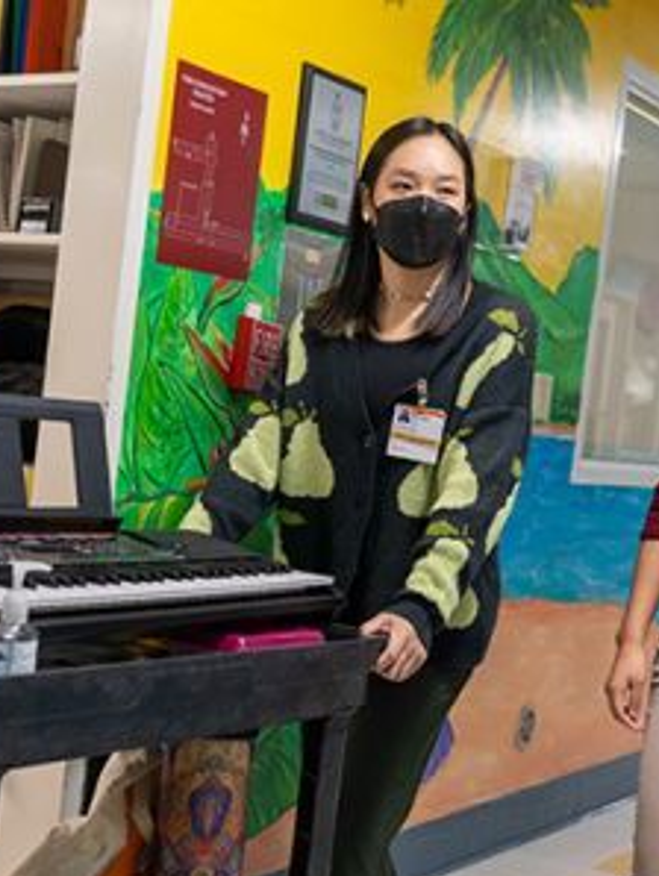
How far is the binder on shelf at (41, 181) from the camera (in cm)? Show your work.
Opposite edges: (53, 118), (47, 231)
True span ≈ 22.9 cm
Apparent span = sqrt((53 - 47)^2 + (231 - 118)^2) = 113 px
Focal length ≈ 1490 px
Depth = focal length * true span / apparent span = 1490 * 22.9 / 113 = 302.0 cm
